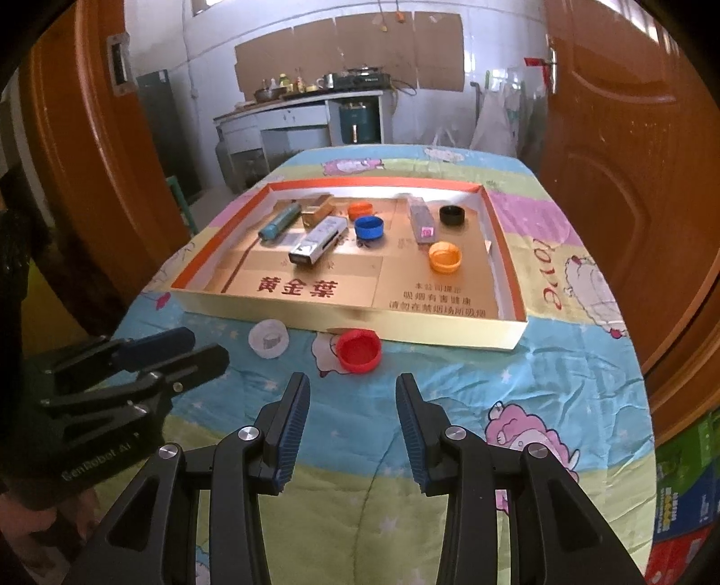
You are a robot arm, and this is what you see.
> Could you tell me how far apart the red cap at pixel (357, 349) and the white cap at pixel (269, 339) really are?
about 66mm
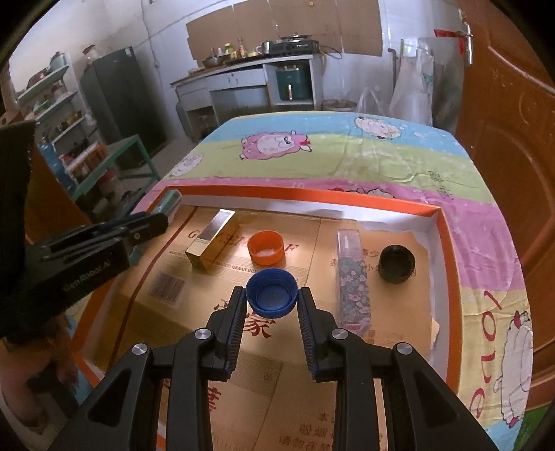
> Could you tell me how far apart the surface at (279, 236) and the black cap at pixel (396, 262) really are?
about 98mm
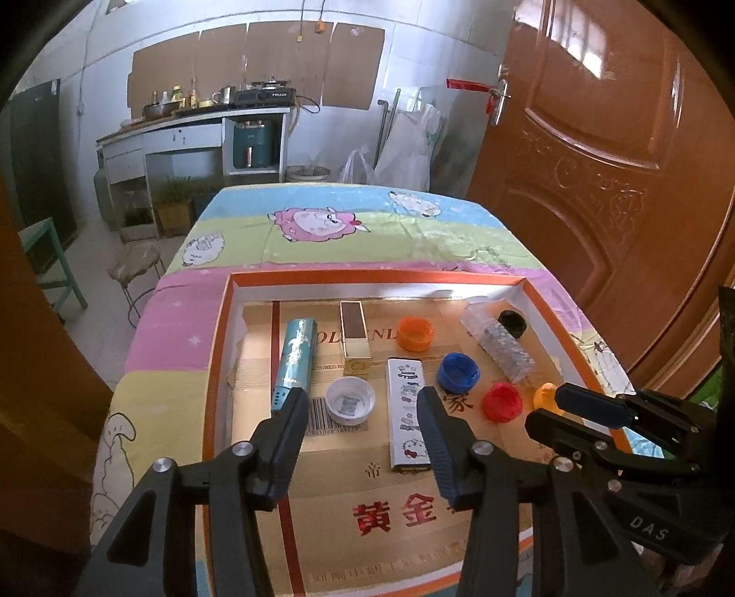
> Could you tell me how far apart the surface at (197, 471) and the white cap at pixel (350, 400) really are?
about 116mm
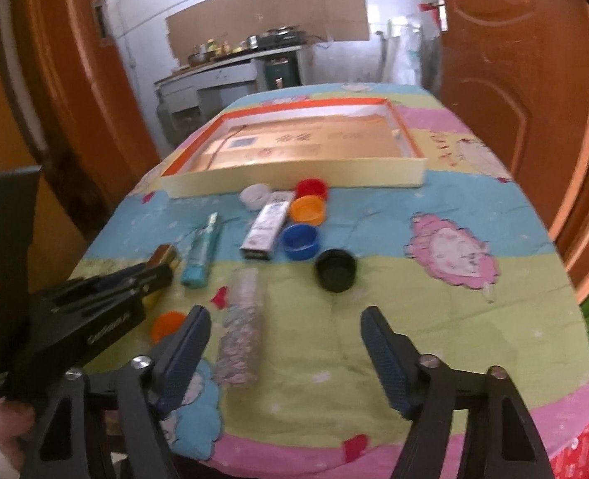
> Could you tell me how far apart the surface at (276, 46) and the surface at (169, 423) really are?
about 1836mm
